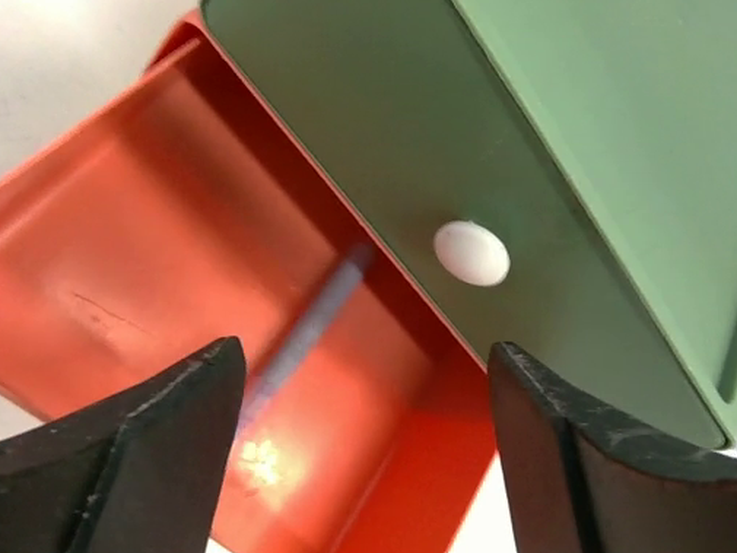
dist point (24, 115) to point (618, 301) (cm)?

roughly 26.3 centimetres

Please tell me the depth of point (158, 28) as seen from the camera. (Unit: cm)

roughly 30.7 centimetres

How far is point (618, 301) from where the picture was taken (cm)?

roughly 14.4 centimetres

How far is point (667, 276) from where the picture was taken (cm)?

roughly 15.3 centimetres

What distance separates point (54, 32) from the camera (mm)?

roughly 277 millimetres

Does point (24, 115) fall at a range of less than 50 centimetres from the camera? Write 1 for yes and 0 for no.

1

